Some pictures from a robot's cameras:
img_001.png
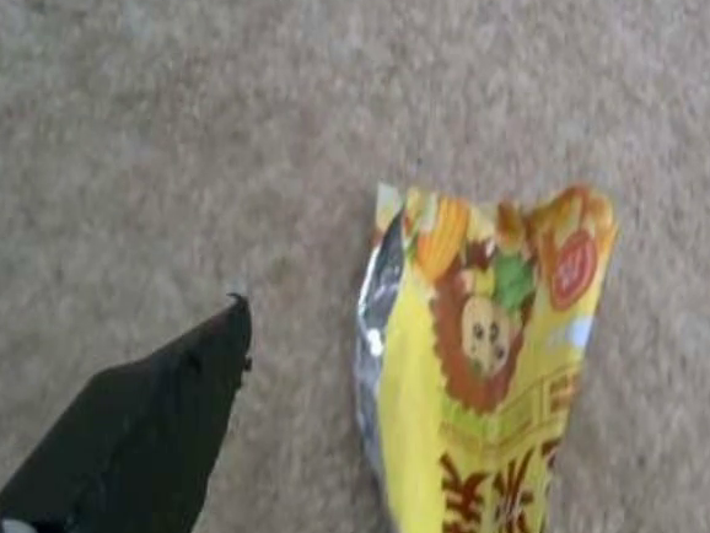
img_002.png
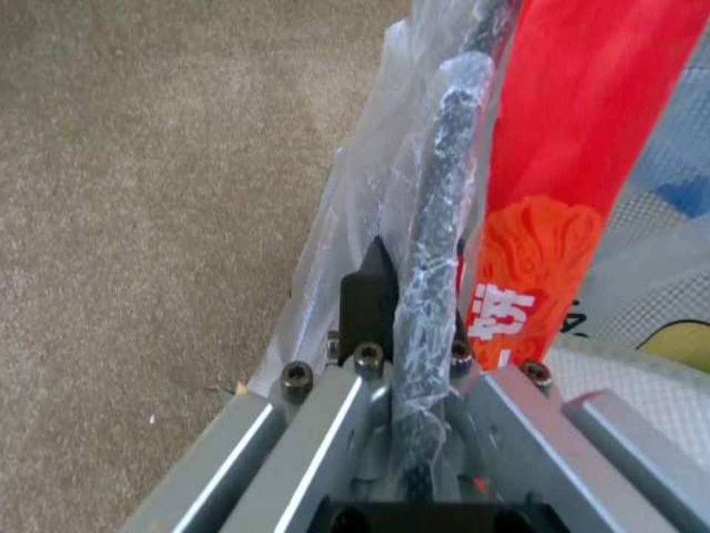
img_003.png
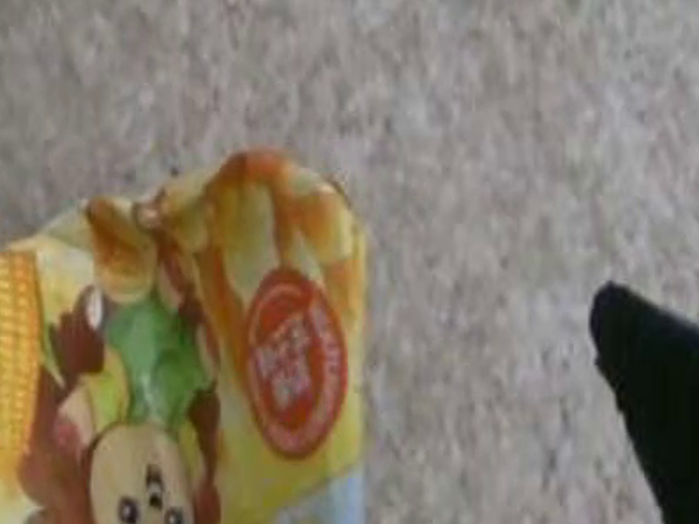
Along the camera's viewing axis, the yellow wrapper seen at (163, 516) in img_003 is 119 mm out.
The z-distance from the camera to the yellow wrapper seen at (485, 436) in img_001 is 157 mm.
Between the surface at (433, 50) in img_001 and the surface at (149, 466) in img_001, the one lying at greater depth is the surface at (433, 50) in img_001.
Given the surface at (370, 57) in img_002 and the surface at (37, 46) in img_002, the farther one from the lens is the surface at (370, 57) in img_002.
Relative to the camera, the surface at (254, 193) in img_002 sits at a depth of 382 mm.
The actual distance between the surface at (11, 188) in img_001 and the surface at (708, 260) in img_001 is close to 240 mm.
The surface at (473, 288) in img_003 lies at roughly 190 mm from the camera.
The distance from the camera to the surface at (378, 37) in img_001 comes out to 235 mm.
